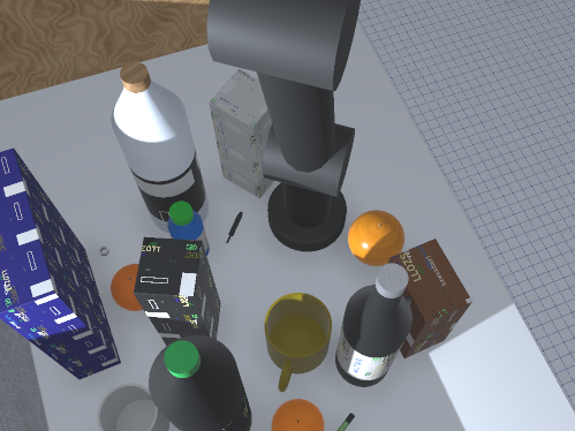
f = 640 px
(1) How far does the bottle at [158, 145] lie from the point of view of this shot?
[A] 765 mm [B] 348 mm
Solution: A
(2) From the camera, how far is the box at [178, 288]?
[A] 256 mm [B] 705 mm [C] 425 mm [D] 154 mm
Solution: B
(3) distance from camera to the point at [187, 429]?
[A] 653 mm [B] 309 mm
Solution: A
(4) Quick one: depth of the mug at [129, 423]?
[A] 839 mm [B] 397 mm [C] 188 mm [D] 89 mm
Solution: A
